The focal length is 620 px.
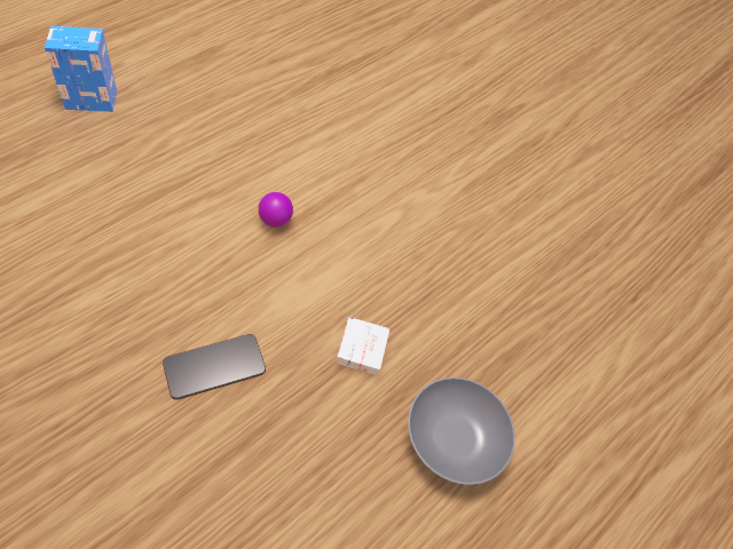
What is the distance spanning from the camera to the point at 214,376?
0.995 meters

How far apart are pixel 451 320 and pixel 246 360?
1.234 feet

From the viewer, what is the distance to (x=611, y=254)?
127.4cm

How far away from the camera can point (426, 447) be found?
0.994 metres

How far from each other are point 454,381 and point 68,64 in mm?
928

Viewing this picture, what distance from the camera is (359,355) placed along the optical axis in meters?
1.037

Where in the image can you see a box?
[81,68]

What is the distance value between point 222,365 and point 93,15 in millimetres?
942

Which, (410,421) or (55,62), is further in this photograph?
(55,62)

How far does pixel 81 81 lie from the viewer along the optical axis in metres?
1.186

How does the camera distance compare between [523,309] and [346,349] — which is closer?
[346,349]

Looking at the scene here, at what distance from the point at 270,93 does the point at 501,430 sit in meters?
0.855

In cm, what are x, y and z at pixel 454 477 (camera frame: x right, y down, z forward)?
(13.3, 31.1, 95.9)

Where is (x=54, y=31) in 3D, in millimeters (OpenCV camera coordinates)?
(-593, -464, 1136)

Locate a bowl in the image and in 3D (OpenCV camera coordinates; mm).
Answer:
(462, 430), at (156, 256, 1025)

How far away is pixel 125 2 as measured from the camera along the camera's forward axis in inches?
56.69

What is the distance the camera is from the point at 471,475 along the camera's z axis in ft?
3.189

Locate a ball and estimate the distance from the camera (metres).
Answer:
[275, 209], 1.124 metres

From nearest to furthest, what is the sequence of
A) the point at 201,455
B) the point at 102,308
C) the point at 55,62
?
the point at 201,455
the point at 102,308
the point at 55,62

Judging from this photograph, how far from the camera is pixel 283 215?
1133 millimetres
